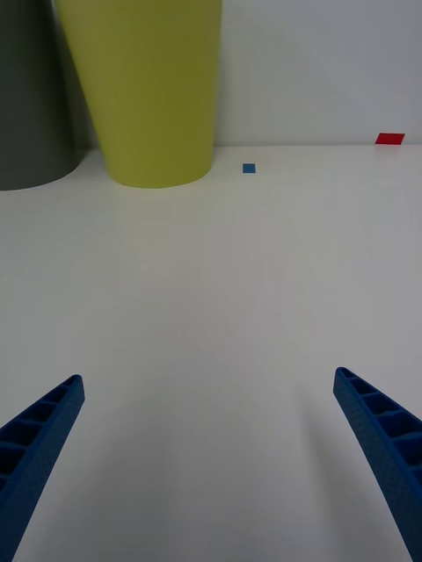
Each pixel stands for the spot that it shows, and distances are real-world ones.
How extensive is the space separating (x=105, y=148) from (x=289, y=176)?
10.05 inches

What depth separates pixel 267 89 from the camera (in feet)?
1.770

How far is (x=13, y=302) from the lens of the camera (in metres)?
0.294

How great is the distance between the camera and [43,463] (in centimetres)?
10.7

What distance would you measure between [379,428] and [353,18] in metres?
0.580

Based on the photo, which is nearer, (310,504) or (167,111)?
(310,504)

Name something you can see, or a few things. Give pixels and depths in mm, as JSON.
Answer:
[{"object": "light green bin", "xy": [144, 89], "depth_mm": 382}]

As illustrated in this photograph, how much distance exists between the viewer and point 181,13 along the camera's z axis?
342 millimetres

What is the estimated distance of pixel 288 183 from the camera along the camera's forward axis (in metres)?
0.471

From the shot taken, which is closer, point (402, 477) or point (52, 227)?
point (402, 477)

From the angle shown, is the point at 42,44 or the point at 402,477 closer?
the point at 402,477

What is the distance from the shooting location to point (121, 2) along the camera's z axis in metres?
0.329

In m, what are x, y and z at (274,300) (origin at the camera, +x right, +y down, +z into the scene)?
(0.055, 0.014, 0.285)

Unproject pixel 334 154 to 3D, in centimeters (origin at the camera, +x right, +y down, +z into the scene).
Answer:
(20.5, -20.9, 55.4)

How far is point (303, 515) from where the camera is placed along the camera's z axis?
16.4cm

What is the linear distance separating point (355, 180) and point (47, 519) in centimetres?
48.9

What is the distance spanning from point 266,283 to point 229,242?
7.4 centimetres

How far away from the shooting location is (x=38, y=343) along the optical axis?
0.257 m
